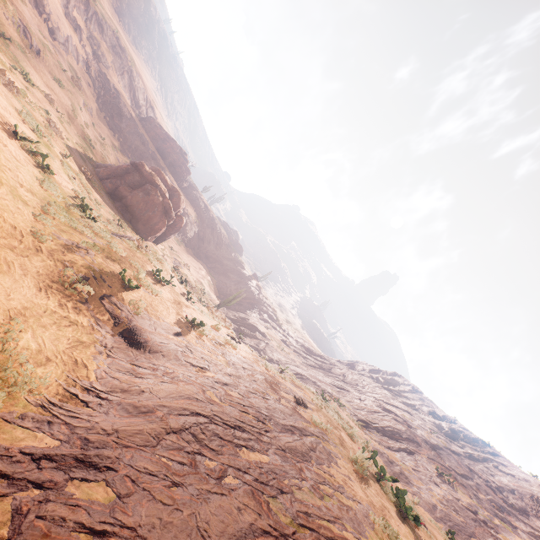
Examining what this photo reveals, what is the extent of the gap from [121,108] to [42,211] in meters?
44.5

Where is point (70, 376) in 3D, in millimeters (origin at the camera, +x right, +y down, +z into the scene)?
(-3918, 2095, 5301)

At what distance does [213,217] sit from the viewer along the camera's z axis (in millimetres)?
60250

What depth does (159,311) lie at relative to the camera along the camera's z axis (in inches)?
365

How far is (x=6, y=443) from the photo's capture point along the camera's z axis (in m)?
3.33

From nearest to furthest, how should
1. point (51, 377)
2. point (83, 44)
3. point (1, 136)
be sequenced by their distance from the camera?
point (51, 377) < point (1, 136) < point (83, 44)

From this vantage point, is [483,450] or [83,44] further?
[83,44]

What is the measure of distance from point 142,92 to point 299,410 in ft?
217

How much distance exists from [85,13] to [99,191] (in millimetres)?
41680

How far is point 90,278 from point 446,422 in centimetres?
4715

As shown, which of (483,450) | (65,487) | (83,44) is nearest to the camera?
(65,487)

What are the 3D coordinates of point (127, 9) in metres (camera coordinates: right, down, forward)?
(-33.40, -61.16, 63.44)

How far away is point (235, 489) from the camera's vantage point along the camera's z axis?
4191 millimetres

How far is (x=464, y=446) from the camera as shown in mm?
30859

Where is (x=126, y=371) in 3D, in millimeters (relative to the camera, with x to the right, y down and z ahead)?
(-3386, 2393, 6355)

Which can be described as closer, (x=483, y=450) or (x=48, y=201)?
(x=48, y=201)

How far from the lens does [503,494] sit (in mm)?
22531

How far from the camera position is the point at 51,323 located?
5.94 meters

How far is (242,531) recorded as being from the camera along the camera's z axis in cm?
360

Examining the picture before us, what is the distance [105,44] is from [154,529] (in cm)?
6325

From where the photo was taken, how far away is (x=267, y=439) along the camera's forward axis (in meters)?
6.01

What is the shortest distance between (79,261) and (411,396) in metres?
49.4
